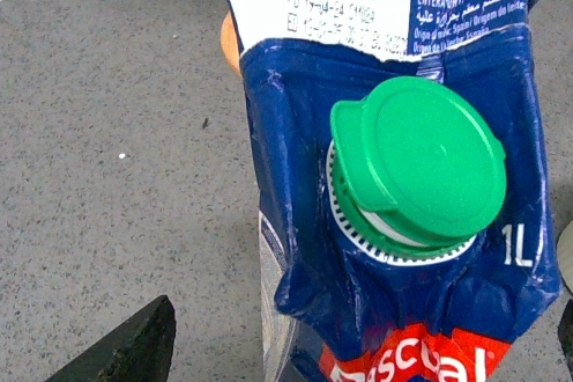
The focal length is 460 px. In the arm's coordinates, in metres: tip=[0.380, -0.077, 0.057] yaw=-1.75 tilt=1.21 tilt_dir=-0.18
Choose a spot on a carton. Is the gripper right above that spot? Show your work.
Carton: at (415, 237)
Where the gripper would land: (366, 315)
Gap right in the picture ≈ 0.004 m
Gap up in the picture ≈ -0.004 m
Picture right, in the arm's axes = (cos(yaw), sin(yaw)) = (cos(-1.75), sin(-1.75)) = (-0.178, -0.984)
Picture up, in the arm's axes = (-sin(yaw), cos(yaw)) = (0.984, -0.178)
Move = gap right · picture right + gap up · picture up = 0.004 · (-0.178, -0.984) + (-0.004) · (0.984, -0.178) = (-0.005, -0.003) m
New position = tip + move = (0.380, -0.077) + (-0.005, -0.003) = (0.375, -0.080) m
Length of the move = √((-0.005)² + (-0.003)²) = 0.006 m
Lined up (within 0.02 m)? 0.006 < 0.02, so yes
